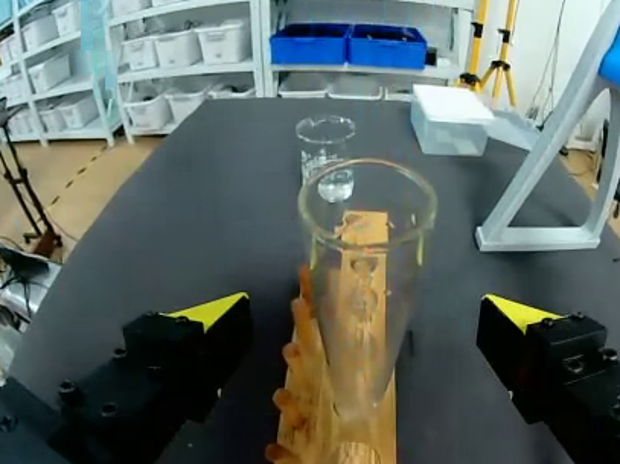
How far does the surface at [252, 23] lie from the point of view of this shot?
a) 228.0 centimetres
b) 147.5 centimetres

b

What distance separates the surface at [265, 143] from the camera?
a) 68.7 centimetres
b) 48.4 centimetres
c) 138.2 centimetres
d) 97.4 centimetres

b

How much distance separates the camera from the surface at [302, 128]?
a) 153.5 centimetres
b) 72.5 centimetres
c) 34.2 centimetres

c

Where along the depth axis is the surface at [276, 411], counting from the camera?
a) 10.5 centimetres
b) 20.8 centimetres

b

If I'm looking through this camera, how far away is the surface at [235, 434]?
a) 19.5 centimetres
b) 34.0 centimetres

a

Estimate depth: the surface at [258, 356].
a) 35.4 centimetres
b) 24.1 centimetres
c) 52.1 centimetres
d) 76.5 centimetres

b

How far does the surface at [252, 23] sit from the surface at [276, 411]?
a) 180.5 centimetres
b) 96.7 centimetres

a

